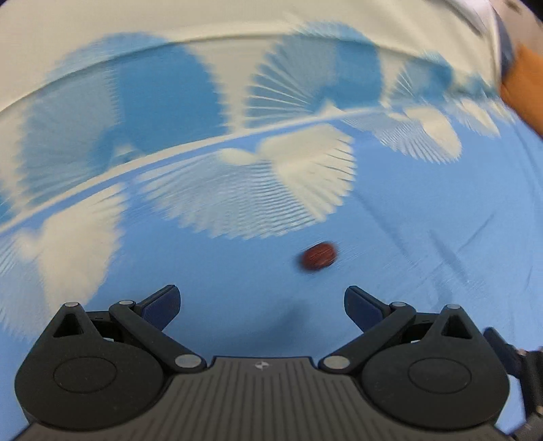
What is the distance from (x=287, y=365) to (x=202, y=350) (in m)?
0.145

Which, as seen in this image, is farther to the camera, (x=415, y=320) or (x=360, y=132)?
(x=360, y=132)

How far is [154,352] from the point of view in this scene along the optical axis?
62 mm

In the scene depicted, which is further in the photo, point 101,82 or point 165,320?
point 101,82

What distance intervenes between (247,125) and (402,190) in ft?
0.700

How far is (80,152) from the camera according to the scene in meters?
0.219

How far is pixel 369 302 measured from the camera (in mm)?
109

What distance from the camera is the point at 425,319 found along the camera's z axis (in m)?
0.080

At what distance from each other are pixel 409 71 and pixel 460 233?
34.3 cm

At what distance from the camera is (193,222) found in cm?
24.6

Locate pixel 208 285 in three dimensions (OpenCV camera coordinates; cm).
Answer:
(-4.8, 5.1, 21.0)

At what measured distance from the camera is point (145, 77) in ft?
0.696

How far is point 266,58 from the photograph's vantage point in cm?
26.1

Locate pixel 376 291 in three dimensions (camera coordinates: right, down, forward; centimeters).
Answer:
(10.1, 5.9, 20.5)

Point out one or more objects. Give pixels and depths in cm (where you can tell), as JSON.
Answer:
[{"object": "dark red date", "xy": [318, 256], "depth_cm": 21.2}, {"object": "orange cushion", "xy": [526, 88]}]

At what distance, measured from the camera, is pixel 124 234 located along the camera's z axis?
23.4 centimetres

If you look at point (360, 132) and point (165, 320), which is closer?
point (165, 320)

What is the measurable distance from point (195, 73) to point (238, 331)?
265 mm
